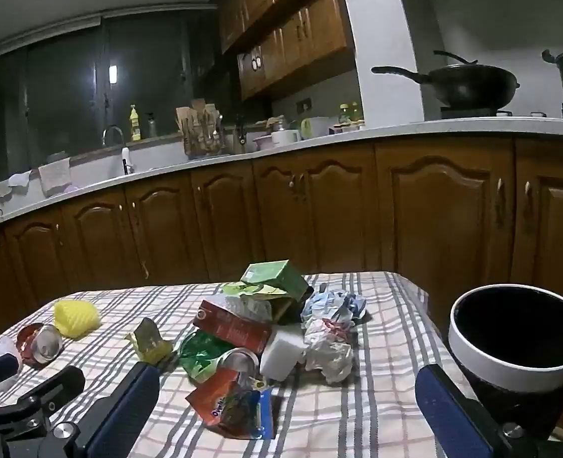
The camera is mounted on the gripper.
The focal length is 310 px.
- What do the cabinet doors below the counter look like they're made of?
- They look like they're made of brown wood.
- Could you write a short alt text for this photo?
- A pile of crumpled wrappers, cans and boxes sits on a checked cloth in a kitchen, with a robot gripper in the foreground.
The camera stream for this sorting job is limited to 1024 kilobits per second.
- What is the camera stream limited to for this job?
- The camera stream is limited to 1024 kilobits per second.
- Which one's further back, pixel <41, 336> or pixel <335, 341>? Format: JSON
- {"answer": "pixel <41, 336>"}
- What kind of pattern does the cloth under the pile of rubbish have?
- It has a plaid pattern of dark lines crossing on a pale background.
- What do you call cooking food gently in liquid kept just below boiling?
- Simmering
- How far back from the lens is the crumpled orange snack wrapper at <231, 407>? Measure in inches. Format: JSON
- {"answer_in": 9.1}
- Checking: how far is the white-rimmed black bin at <521, 338> from my camera right now? Measure in inches. Format: JSON
- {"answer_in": 13.4}
- Work out how far the crumpled orange snack wrapper at <231, 407> is from the white-rimmed black bin at <521, 338>. Measure in inches. Format: JSON
- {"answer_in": 16.6}
